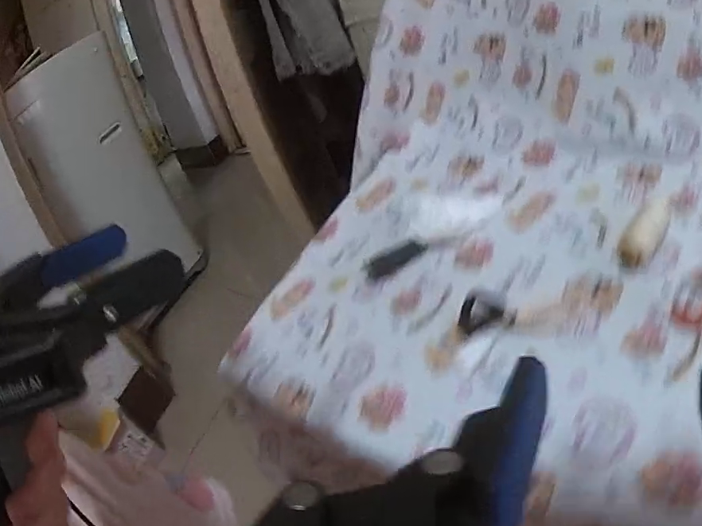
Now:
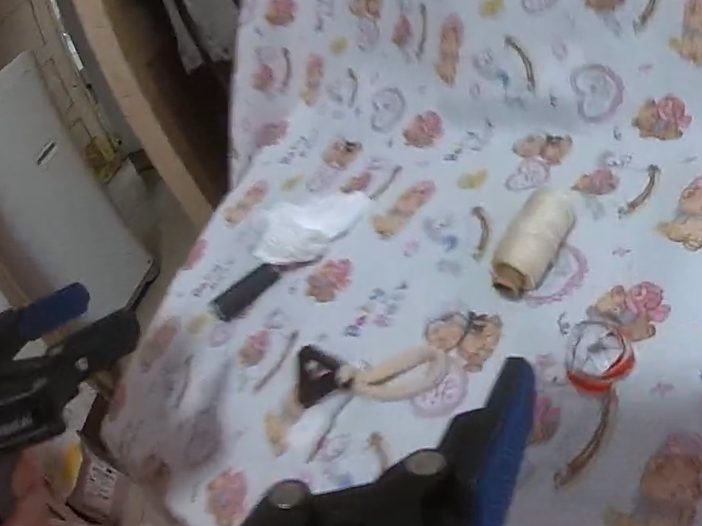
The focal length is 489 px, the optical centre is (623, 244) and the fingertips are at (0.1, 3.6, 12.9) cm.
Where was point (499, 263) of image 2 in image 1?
[624, 246]
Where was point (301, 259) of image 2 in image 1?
[448, 237]
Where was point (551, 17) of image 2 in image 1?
[650, 80]
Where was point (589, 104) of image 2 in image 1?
[674, 146]
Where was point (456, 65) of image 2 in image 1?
[571, 108]
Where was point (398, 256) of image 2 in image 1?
[533, 242]
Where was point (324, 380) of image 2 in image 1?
[482, 322]
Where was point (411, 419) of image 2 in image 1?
[556, 349]
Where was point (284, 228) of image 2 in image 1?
[432, 214]
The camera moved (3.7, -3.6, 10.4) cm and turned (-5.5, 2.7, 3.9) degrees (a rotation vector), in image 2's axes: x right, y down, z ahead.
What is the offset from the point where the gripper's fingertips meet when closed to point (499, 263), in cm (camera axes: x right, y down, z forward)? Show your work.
In image 1: (624, 246)
Lens distortion: small
With the camera's turn undone = (624, 246) rotated by (5.5, -2.7, -3.9) degrees = (599, 200)
Disparity in x = 599 - 499 = 100 px
Pixels from centre = 599 - 623 = -24 px
Depth = (focal length * move right - pixels from centre * move ahead) / disparity = (489 * 3.7 - (-24) * 10.4) / 100 = (1809.3 - (-249.6)) / 100 = 2058.9 / 100 = 20.6 cm
Right of the camera ~ -5.4 cm
Down from the camera ~ 0.8 cm
From the fingertips = (right, down, depth) - fingertips = (-5.4, 0.8, 20.6) - (0.1, 3.6, 12.9) = (-5.5, -2.8, 7.7) cm
Would closing now pinch that exact spot? no
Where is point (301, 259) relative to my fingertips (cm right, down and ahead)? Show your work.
In image 1: (448, 237)
Lens distortion: too large to triangulate
Estimated depth ~ 23.6 cm
Right of the camera ~ -18.5 cm
Down from the camera ~ 0.8 cm
From the fingertips = (right, down, depth) - fingertips = (-18.5, 0.8, 23.6) - (0.1, 3.6, 12.9) = (-18.6, -2.8, 10.7) cm
Would closing now pinch that exact spot? no
